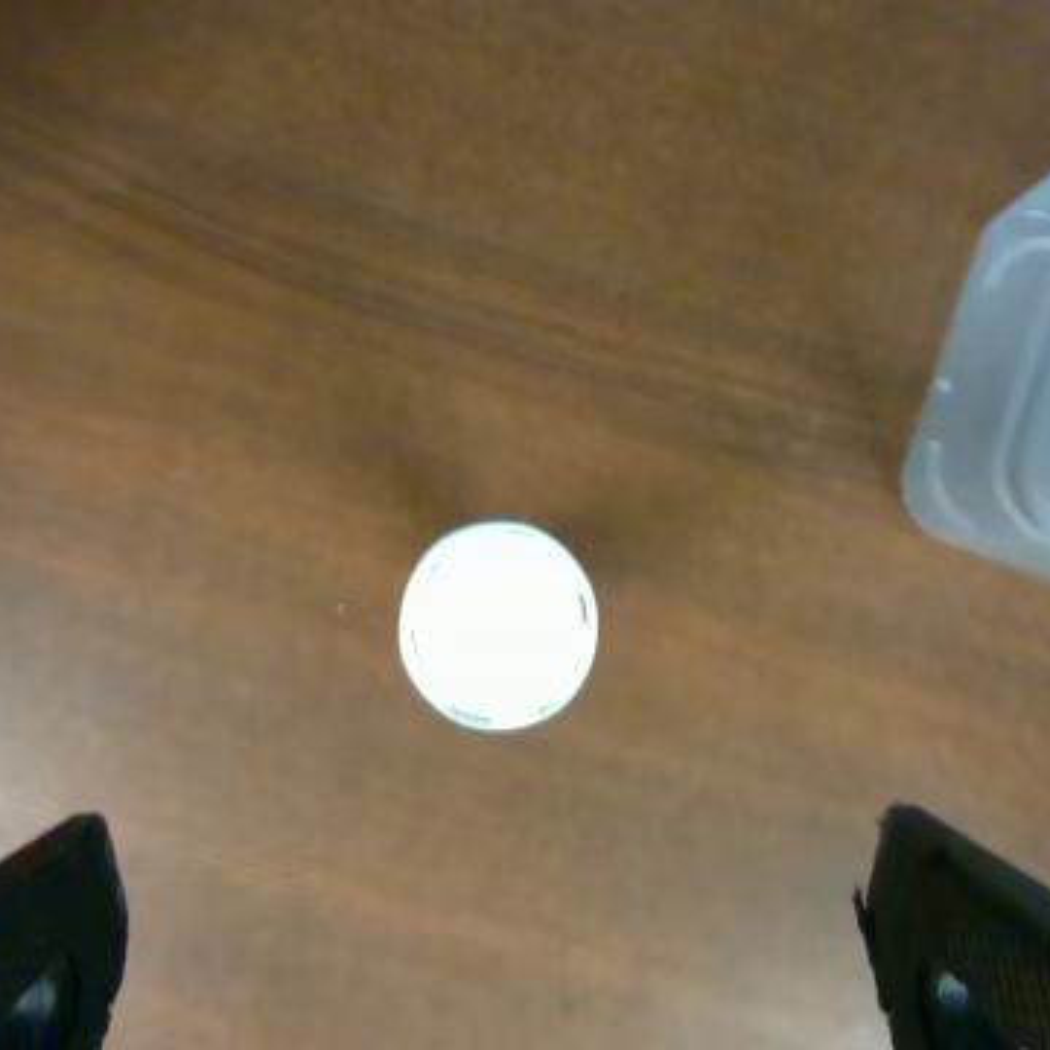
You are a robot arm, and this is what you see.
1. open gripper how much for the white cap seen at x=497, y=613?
0.034 metres
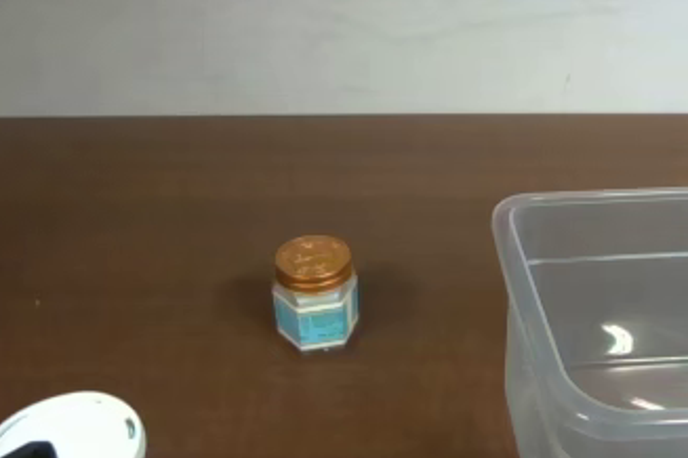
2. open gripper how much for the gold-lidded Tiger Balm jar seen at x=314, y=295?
0.041 metres
